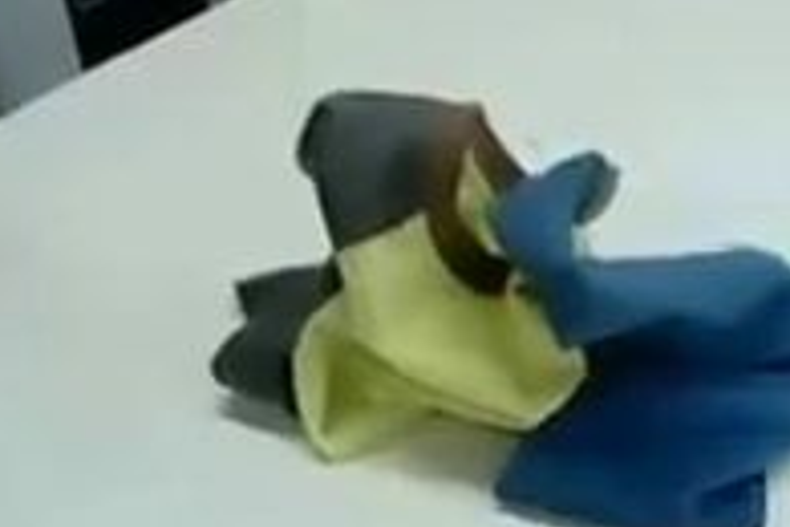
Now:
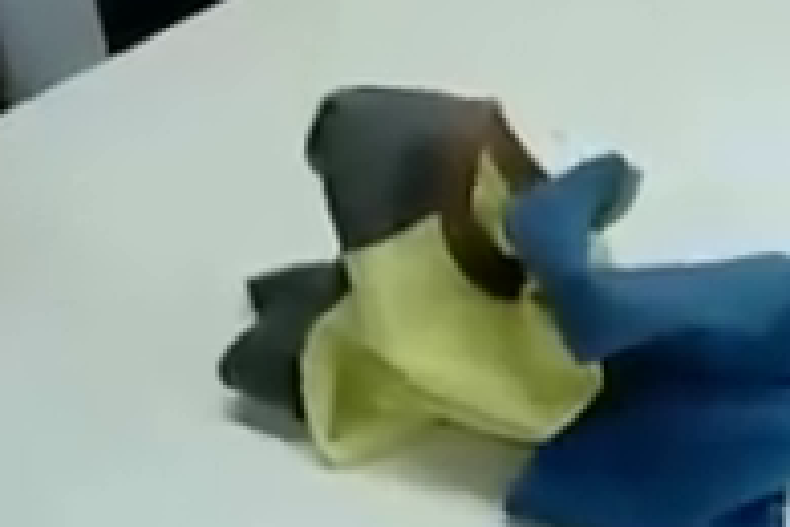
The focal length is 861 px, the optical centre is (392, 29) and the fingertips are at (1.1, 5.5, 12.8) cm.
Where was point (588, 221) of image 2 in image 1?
[570, 216]
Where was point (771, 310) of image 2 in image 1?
[747, 300]
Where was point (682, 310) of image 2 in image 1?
[661, 299]
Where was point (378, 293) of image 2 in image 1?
[370, 289]
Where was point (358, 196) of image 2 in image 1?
[349, 196]
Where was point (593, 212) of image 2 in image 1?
[575, 208]
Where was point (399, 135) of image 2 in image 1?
[387, 138]
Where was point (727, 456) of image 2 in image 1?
[707, 438]
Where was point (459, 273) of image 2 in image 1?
[446, 270]
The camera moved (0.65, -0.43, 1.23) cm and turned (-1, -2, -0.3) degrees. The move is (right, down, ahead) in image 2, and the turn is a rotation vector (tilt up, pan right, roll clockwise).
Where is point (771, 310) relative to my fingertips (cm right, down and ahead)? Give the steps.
Same point in image 1: (747, 300)
Lens distortion: too large to triangulate
Estimated depth ≈ 28.8 cm
Right of the camera ≈ 14.2 cm
Down from the camera ≈ 10.5 cm
Offset = (right, down, depth) − fingertips = (14.2, 10.5, 28.8) − (1.1, 5.5, 12.8) = (13.1, 5.0, 16.0) cm
Between the fingers? no
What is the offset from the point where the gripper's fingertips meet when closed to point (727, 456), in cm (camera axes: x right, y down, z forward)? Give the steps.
Same point in image 1: (707, 438)
Lens distortion: too large to triangulate
Estimated depth ≈ 26.4 cm
Right of the camera ≈ 11.9 cm
Down from the camera ≈ 15.2 cm
Offset = (right, down, depth) − fingertips = (11.9, 15.2, 26.4) − (1.1, 5.5, 12.8) = (10.8, 9.7, 13.6) cm
Between the fingers? no
